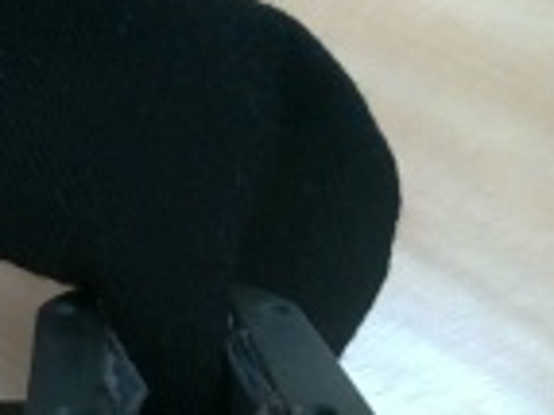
Is the black sock at <122, 114> more distant from the camera than 5.8 inches? Yes or no?
No
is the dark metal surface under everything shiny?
the surface isn't dark metal, it's pale and looks like light wood.
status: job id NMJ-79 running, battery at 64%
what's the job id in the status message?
the job id is NMJ-79.
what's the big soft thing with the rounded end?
a piece of black fabric, looks like a sock
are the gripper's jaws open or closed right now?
the jaws are partly open, with a gap between them.
depth from camera for the spot at <199, 385>
No need to be exact.
Around 4 inches
